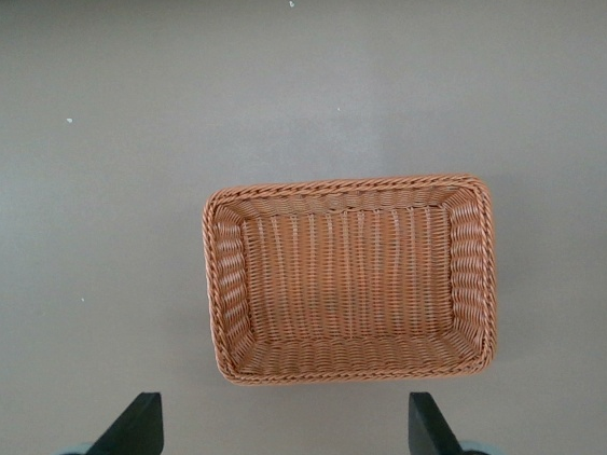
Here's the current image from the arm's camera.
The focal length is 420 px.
Depth estimate for the spot at (483,235), please. Tell me briefly.
Answer: Depth: 18.7 in.
Can you tell if the spot at (372,399) is more than 11 in away from the camera? Answer yes or no.
Answer: yes
what depth is the spot at (341,444) at
Tell me briefly.
Answer: Its depth is about 22.2 in.
